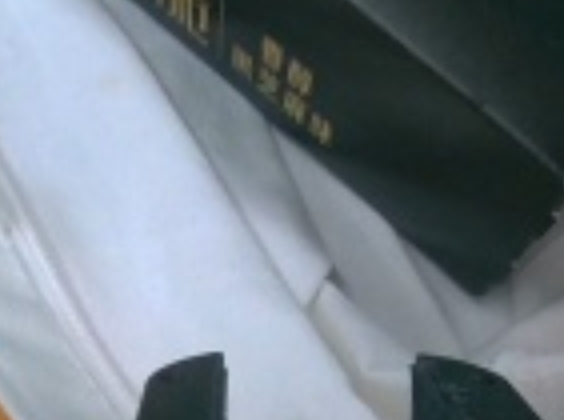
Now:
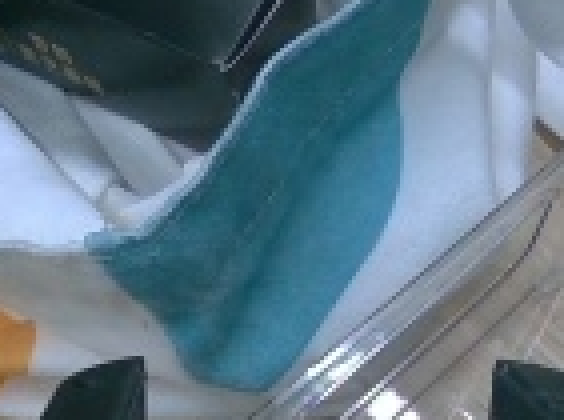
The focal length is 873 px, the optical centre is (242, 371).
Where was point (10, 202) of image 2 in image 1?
[204, 301]
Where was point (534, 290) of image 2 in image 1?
out of view
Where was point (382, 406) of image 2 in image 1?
out of view
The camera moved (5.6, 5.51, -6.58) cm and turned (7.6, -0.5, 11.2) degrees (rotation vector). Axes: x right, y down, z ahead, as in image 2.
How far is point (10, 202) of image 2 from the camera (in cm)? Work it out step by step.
In image 1: (204, 301)
Lens distortion: small
Without the rotation = (204, 301) rotated by (-7.6, 0.5, -11.2) degrees = (210, 424)
Shift in y = 424 - 202 = 222 px
Pixels from centre = 424 - 371 = 53 px
Depth = (focal length * move down - pixels from centre * move ahead) / shift = (873 * 5.51 - 53 * (-6.58)) / 222 = (4810.23 - (-348.74)) / 222 = 5158.97 / 222 = 23.2 cm
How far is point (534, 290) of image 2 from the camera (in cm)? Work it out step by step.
In image 1: out of view, so can't triangulate
Estimated depth ≈ 25.0 cm
